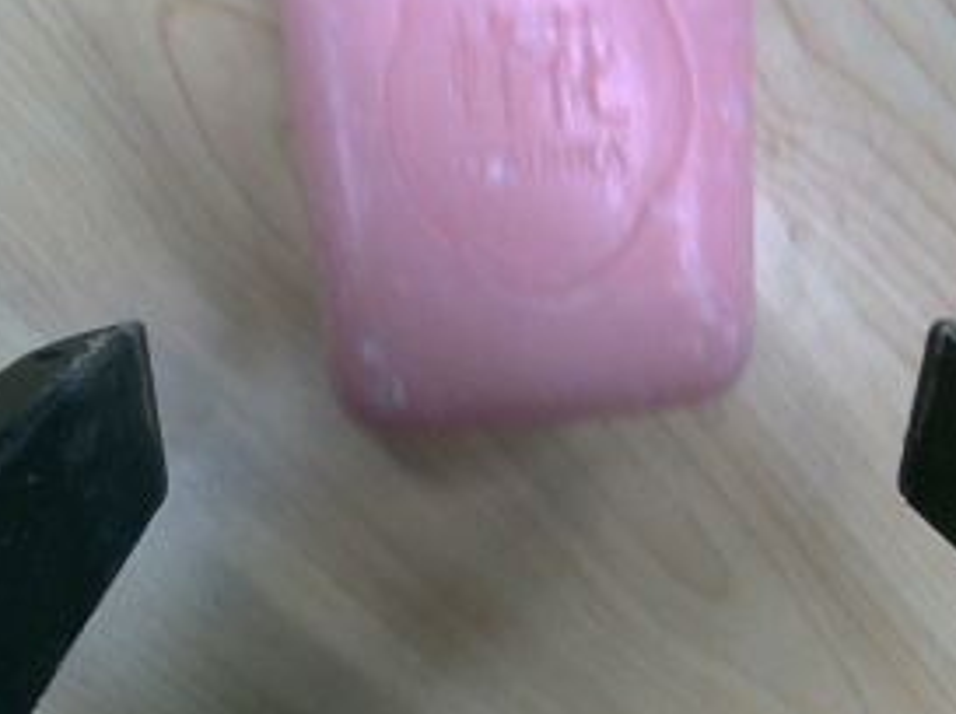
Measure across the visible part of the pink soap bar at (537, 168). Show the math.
True size ~ 4.9 cm
Edges: (306, 168), (751, 168)
Apparent size = 751 - 306 = 445 px
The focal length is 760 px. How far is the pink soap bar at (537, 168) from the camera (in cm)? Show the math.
Distance from the camera = focal length * true size / apparent size = 760 * 4.9 / 445 = 8.4 cm
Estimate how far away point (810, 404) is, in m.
0.122
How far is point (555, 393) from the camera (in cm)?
8.7
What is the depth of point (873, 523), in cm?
12.8
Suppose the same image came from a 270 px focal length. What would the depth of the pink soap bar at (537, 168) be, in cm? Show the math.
Distance from the camera = focal length * true size / apparent size = 270 * 4.9 / 445 = 3.0 cm
